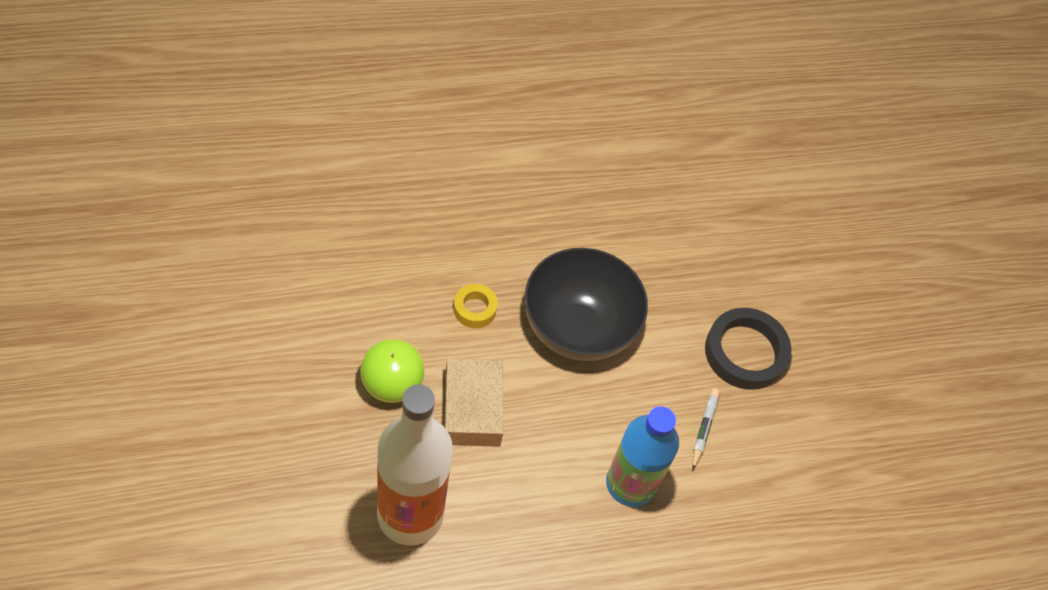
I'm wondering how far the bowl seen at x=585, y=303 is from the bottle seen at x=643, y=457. Best guess: 1.0 ft.
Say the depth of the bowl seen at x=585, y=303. It's about 5.0 ft away.
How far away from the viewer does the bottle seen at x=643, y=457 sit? Somewhere near 4.3 ft.
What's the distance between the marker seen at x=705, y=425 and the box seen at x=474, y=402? Close to 0.9 ft.
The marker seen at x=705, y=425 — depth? It's about 4.8 ft away.
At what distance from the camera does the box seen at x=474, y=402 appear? Roughly 4.6 ft.
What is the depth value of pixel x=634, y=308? Estimated at 4.9 ft.
